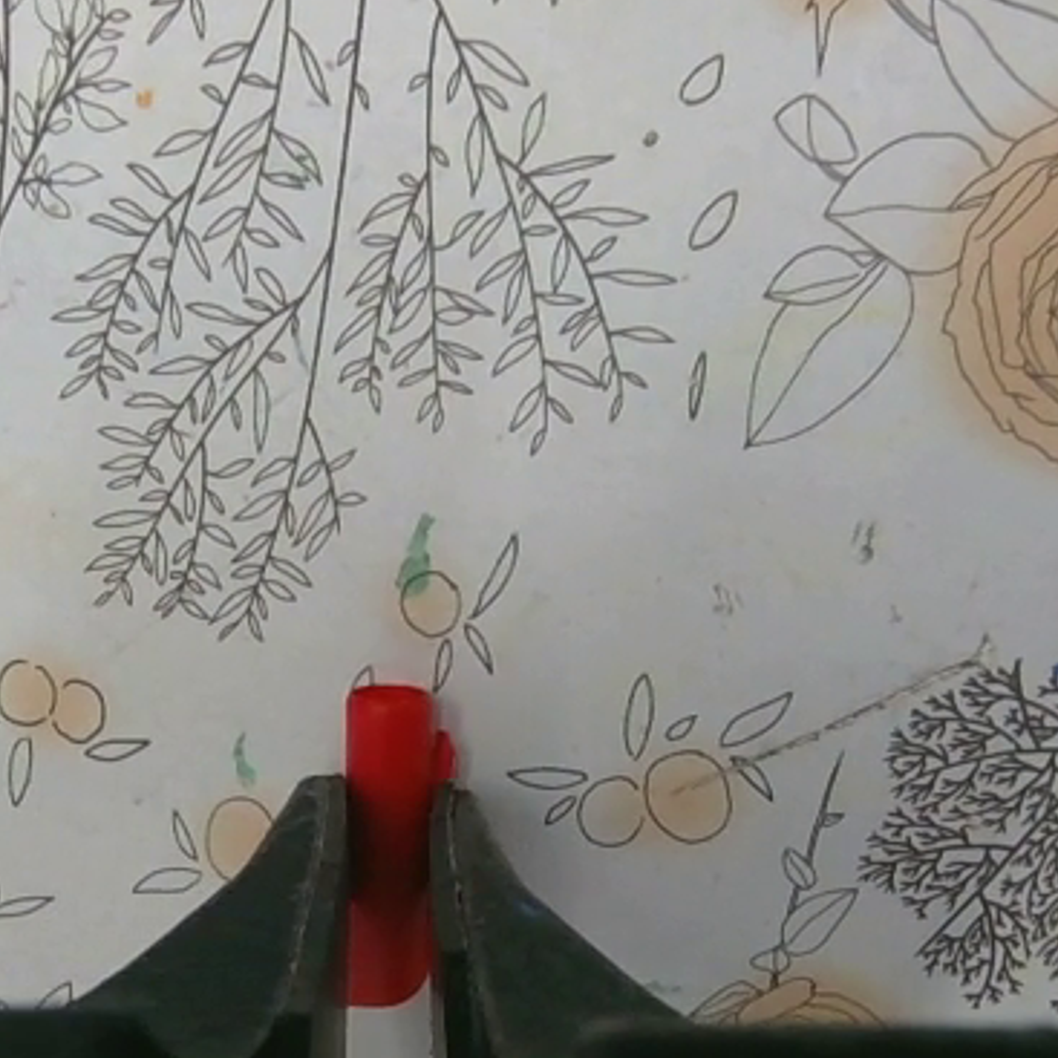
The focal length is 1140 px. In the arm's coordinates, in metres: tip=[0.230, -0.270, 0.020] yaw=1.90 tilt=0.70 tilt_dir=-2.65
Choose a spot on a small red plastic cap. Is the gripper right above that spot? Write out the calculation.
Small red plastic cap: pixel (399, 750)
Spot straight below the gripper: (393, 810)
Offset right in the picture: about 0.001 m
Offset up in the picture: about 0.009 m
Picture right, in the arm's axes = (cos(yaw), sin(yaw)) = (cos(1.90), sin(1.90)) = (-0.323, 0.946)
Picture up, in the arm's axes = (-sin(yaw), cos(yaw)) = (-0.946, -0.323)
Move = offset right * picture right + offset up * picture up = 0.001 * (-0.323, 0.946) + 0.009 * (-0.946, -0.323) = (-0.009, -0.002) m
New position = tip + move = (0.230, -0.270) + (-0.009, -0.002) = (0.221, -0.272) m
Length of the move = sqrt((-0.009)^2 + (-0.002)^2) = 0.009 m
Lined up (within 0.02 m)? 0.009 < 0.02, so yes
